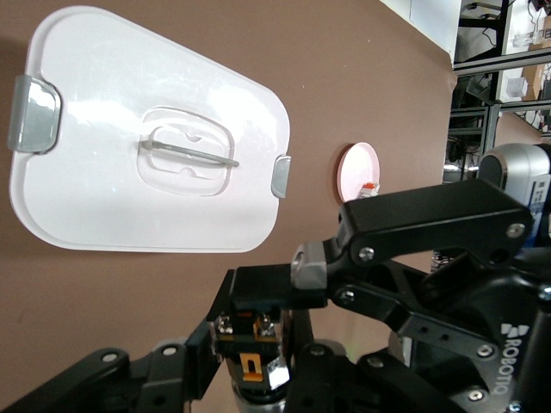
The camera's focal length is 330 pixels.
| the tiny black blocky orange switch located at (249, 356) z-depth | 12.8 cm |
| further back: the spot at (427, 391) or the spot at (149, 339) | The spot at (149, 339) |
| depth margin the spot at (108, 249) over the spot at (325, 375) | 25.0 cm |
